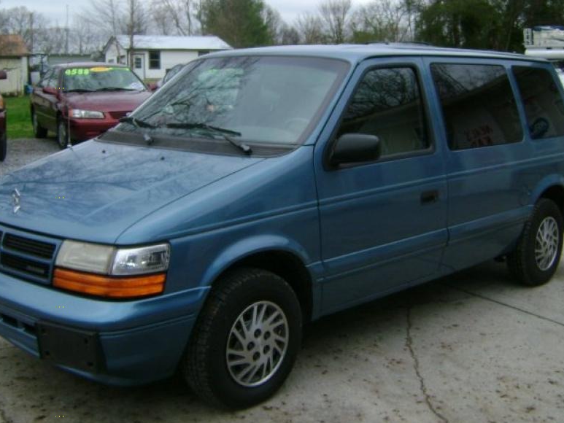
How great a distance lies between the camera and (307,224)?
3866 mm

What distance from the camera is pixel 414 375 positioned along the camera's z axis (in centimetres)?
418

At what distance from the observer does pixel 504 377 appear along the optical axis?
4189 mm

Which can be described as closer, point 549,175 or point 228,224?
point 228,224

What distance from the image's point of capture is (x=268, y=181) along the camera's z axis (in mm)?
3688

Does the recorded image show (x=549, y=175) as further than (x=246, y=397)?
Yes

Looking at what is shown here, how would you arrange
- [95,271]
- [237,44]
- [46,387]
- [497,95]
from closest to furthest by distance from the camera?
[95,271]
[46,387]
[497,95]
[237,44]

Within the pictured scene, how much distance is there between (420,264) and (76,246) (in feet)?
7.50

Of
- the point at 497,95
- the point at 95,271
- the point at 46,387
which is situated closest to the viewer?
the point at 95,271

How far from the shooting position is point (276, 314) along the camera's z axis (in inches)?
148

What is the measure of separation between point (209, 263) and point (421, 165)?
1754 mm

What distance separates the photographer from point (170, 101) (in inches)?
188

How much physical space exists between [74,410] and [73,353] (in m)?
0.66

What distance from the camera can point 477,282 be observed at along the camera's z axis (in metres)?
6.06

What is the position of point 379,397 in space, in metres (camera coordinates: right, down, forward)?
(0.51, 0.98, 3.90)

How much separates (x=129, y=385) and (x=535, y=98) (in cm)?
401

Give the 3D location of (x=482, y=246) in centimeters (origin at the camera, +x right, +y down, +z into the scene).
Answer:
(142, 24, 521)

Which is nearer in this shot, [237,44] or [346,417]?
[346,417]

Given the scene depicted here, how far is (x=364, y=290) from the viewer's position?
4.34 meters

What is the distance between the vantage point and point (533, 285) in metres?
5.87

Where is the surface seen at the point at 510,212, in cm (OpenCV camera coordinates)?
(167, 1, 540)

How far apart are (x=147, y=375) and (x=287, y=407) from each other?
0.83 meters

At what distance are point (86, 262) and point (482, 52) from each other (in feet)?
11.6
